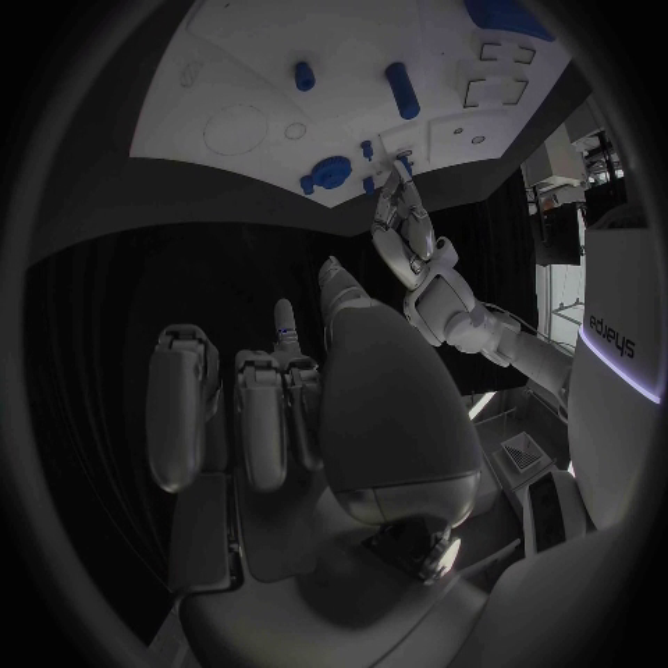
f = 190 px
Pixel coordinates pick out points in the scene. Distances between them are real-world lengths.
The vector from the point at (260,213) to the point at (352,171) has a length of 18.8 centimetres.
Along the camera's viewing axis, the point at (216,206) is 23.8 centimetres out.
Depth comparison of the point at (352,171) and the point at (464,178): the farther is the point at (464,178).
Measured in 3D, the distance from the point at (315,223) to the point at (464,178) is 41.6 centimetres.
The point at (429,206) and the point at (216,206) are 65.5 centimetres apart.
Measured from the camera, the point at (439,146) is 20.1 centimetres away.
